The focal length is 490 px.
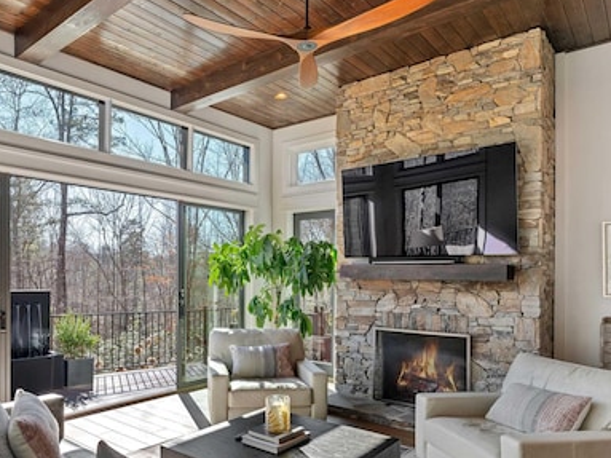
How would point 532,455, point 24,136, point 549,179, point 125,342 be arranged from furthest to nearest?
point 125,342 → point 549,179 → point 24,136 → point 532,455

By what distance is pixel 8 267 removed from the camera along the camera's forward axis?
3785 millimetres

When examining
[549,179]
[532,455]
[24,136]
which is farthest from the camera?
[549,179]

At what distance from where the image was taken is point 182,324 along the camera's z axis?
5.52 meters

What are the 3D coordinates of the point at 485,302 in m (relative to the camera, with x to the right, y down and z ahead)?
(1.54, 0.66, 4.62)

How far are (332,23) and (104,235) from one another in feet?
10.7

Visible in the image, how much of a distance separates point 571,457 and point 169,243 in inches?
166

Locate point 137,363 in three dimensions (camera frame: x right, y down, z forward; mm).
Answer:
(-2024, 1619, 5637)

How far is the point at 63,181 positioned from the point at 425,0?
3267mm

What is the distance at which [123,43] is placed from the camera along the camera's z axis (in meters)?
4.15

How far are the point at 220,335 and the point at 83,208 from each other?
6.91 ft

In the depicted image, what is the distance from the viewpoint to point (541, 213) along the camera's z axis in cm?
445

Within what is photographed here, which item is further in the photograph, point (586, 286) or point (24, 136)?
point (586, 286)

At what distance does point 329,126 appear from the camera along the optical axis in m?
6.33

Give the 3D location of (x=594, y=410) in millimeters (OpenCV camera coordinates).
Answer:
(1600, 1037, 3035)

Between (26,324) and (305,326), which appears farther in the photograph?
(305,326)

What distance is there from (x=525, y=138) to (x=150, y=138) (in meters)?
3.55

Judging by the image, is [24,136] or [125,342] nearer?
[24,136]

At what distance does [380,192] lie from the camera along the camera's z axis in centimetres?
509

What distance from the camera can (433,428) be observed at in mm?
3375

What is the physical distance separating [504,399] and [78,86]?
4.29 m

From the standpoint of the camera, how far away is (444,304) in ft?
15.8

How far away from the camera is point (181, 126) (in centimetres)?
555
